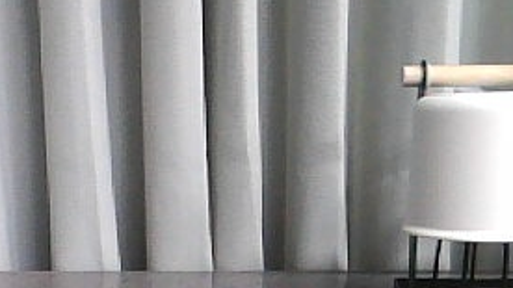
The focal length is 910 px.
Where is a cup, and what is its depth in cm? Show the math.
Location: (486, 147)
Endpoints: (512, 91), (512, 240)
Size in pixels = 240 − 91 = 149 px
Real size ≈ 8.6 cm
Distance from the camera = focal length × real size / size in pixels = 910 × 8.6 / 149 = 52.5 cm
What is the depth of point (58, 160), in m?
0.75
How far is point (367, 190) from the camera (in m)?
0.77
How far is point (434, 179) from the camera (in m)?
0.55
